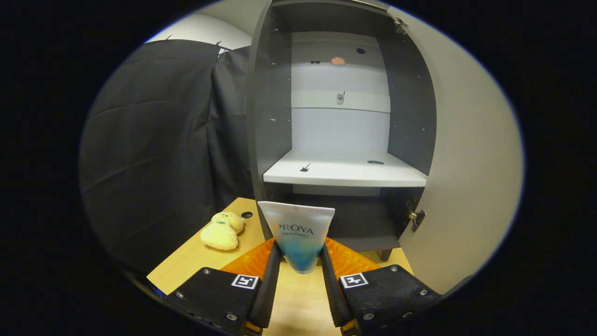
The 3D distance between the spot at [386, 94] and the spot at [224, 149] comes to 88.7cm.
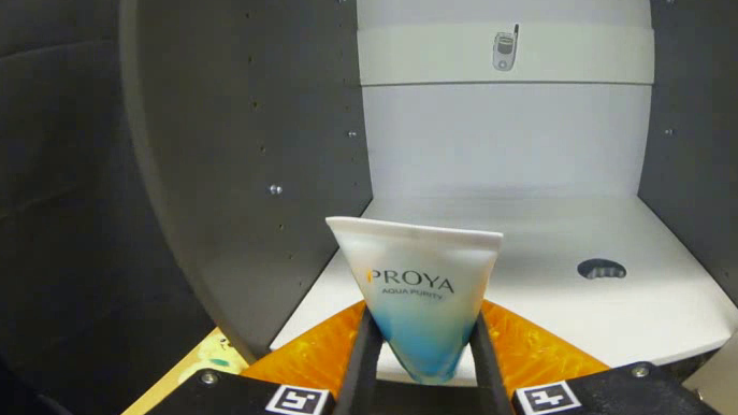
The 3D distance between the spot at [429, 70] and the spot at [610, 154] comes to 24.5cm.
